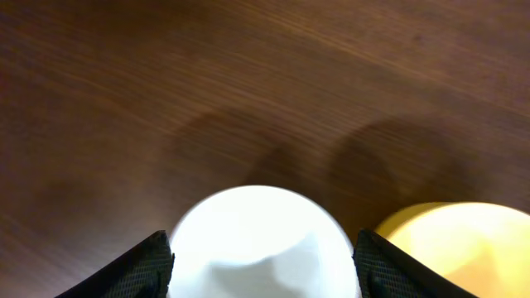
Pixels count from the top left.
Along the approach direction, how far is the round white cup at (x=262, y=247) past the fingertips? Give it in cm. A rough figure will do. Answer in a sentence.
The approach-axis offset between the TCP and the round white cup at (x=262, y=247) is 9 centimetres.
